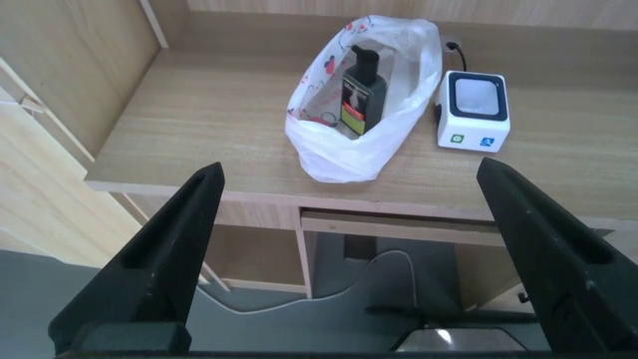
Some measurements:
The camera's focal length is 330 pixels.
From the viewpoint of this photo, the bag is 0.41m away.
The bag is roughly 0.16m across.
Side to side, the width of the bottle is about 0.06m.
Taking its longest dimension, the bottle measures about 0.12m.
The segment joining the bag located at [340, 160] and the bottle located at [364, 88] has a length of 0.11m.
